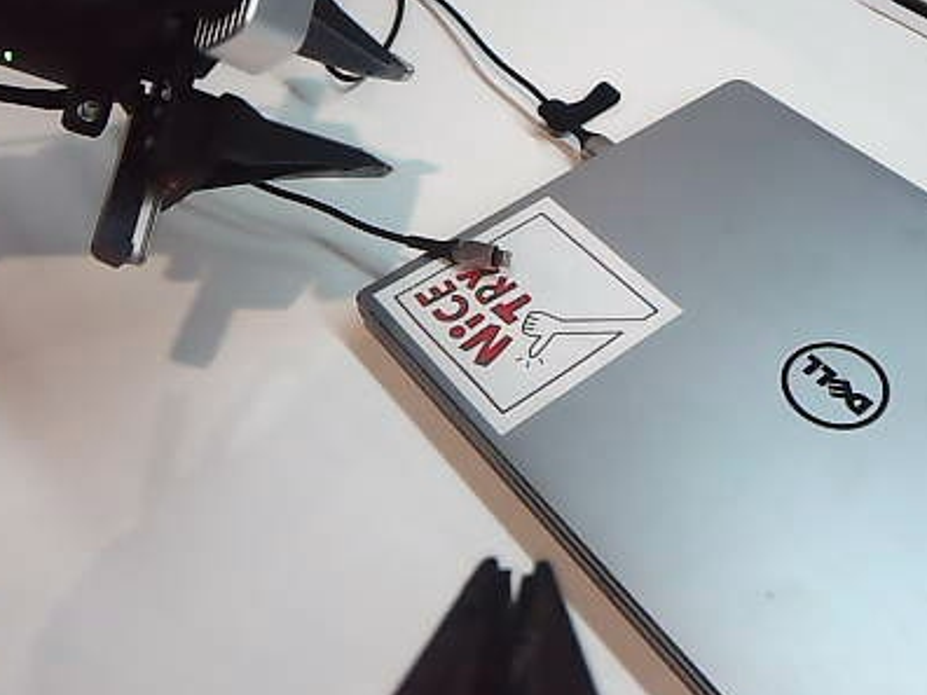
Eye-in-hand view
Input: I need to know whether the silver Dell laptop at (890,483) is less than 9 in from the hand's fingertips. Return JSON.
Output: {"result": false}
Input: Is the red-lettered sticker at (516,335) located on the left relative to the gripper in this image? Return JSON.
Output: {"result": true}
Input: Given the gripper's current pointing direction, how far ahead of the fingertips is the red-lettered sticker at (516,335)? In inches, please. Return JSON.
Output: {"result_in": 10.4}
